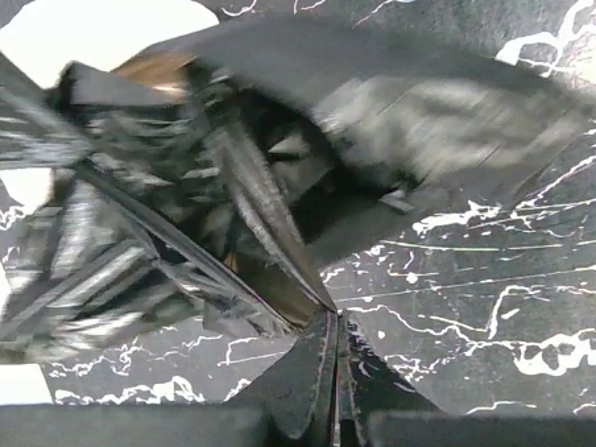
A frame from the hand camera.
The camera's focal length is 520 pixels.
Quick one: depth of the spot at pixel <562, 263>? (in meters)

About 0.282 m.

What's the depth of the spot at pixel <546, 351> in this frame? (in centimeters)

About 29.5 cm.

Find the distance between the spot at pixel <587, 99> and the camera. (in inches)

About 10.2 in.

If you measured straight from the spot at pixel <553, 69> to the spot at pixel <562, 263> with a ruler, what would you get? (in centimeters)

About 10.7 cm.

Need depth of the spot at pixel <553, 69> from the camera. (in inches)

About 10.5 in.

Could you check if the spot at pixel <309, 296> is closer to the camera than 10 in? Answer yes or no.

Yes.

